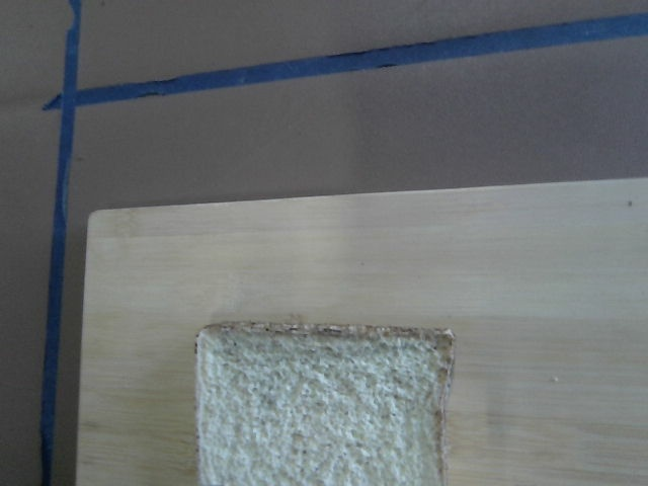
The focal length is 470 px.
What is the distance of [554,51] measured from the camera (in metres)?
0.208

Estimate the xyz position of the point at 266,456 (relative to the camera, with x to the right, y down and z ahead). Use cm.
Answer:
(-2.5, 9.2, 20.1)

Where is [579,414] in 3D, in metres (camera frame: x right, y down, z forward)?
(0.099, 0.067, 0.181)

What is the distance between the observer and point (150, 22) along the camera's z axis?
0.885ft

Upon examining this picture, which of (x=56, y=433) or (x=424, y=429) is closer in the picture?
(x=424, y=429)

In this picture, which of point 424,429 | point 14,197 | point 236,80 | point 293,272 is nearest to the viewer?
point 424,429

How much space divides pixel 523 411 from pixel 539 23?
169 mm

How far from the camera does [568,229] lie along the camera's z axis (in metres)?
0.191

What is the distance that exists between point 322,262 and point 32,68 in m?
0.227

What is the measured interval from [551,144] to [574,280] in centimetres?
6.1

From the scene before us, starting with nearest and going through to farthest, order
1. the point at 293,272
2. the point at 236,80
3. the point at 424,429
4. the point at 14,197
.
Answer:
1. the point at 424,429
2. the point at 293,272
3. the point at 236,80
4. the point at 14,197

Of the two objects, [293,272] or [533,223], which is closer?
[533,223]

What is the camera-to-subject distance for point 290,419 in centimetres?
20.0

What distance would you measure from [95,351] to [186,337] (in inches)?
2.17

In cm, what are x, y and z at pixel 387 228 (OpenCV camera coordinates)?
(2.8, -0.6, 21.2)

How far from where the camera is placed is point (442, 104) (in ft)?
0.718

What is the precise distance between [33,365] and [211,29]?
8.39 inches

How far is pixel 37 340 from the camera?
10.45 inches

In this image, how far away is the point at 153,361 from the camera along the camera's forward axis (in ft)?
0.774

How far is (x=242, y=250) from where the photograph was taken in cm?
23.0

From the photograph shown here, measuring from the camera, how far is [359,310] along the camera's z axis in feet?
0.688

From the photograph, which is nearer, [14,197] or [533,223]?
[533,223]

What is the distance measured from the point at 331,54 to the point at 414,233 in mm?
103
